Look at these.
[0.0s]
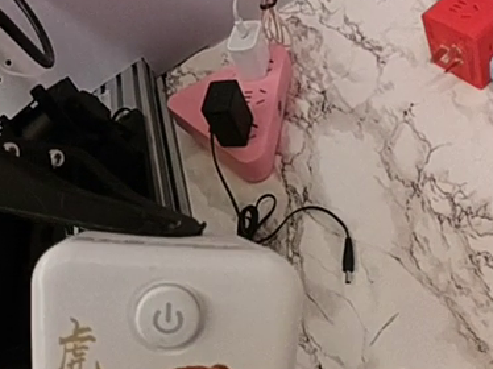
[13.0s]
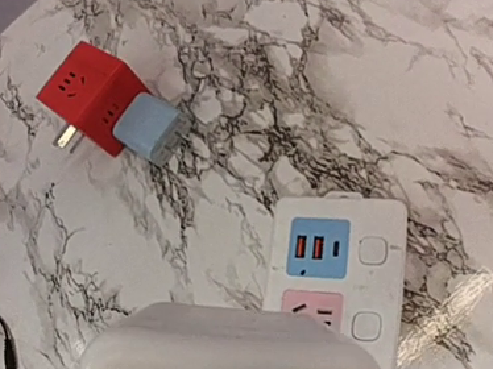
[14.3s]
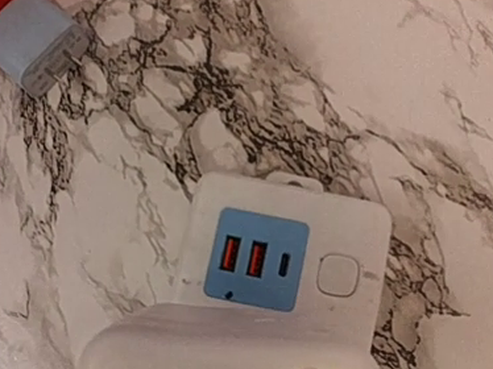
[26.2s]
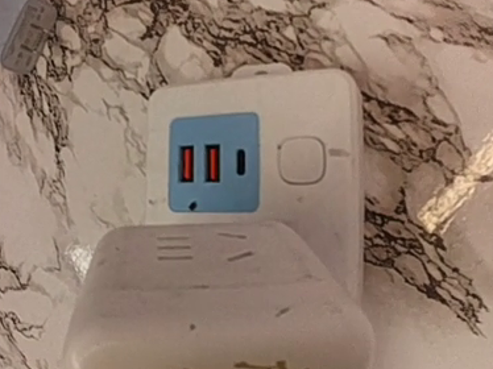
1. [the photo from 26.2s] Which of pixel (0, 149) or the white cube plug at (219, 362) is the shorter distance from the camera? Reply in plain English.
The white cube plug at (219, 362), it seems.
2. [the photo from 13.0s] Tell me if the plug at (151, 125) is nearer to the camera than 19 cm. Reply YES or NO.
NO
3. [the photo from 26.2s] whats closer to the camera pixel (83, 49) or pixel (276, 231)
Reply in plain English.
Pixel (276, 231) is nearer the lens.
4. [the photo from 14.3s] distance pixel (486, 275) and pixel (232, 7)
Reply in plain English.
The distance is about 18.8 cm.
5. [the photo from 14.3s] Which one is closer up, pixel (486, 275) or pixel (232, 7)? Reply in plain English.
Pixel (486, 275) is in front.
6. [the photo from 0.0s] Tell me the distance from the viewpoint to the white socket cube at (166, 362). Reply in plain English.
8.5 cm.
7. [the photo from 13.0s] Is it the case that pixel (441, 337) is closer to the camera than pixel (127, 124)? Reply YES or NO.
YES
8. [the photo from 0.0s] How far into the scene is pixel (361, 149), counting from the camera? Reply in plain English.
About 37.7 cm.
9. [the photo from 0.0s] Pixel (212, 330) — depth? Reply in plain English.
Somewhere near 8.7 cm.
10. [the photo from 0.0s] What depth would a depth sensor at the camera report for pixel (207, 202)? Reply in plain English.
I'd estimate 42.6 cm.
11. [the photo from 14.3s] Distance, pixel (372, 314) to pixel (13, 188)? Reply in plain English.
My estimate is 17.2 cm.
